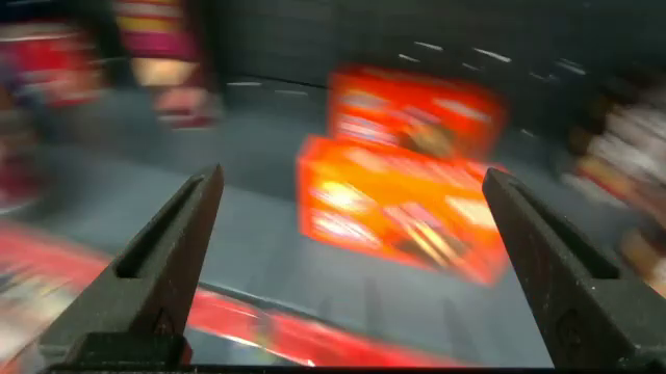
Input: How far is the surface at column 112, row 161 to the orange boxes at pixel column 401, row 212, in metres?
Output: 0.341
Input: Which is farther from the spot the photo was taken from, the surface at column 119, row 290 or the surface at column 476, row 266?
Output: surface at column 476, row 266
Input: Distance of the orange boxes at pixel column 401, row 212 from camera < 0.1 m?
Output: No
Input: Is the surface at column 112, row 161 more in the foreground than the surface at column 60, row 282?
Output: No
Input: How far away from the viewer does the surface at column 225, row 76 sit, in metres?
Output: 0.465
